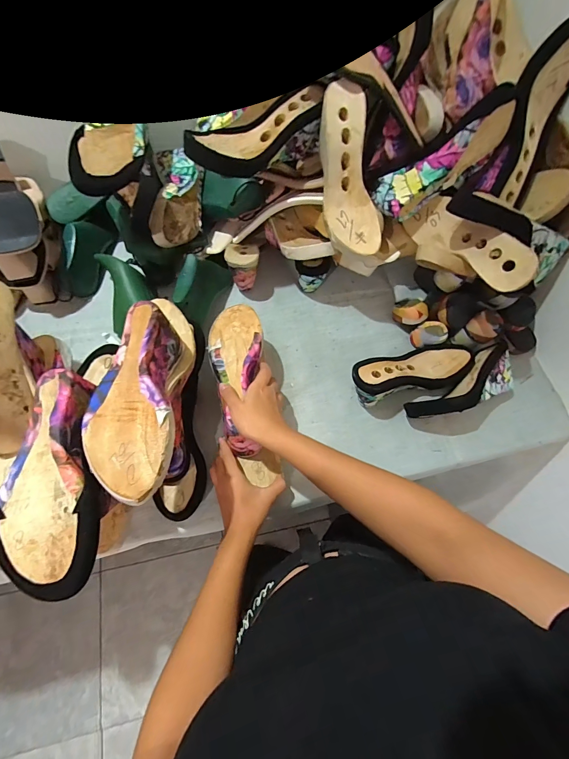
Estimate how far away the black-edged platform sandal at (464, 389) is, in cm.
57.2
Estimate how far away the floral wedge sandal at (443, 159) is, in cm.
52.3
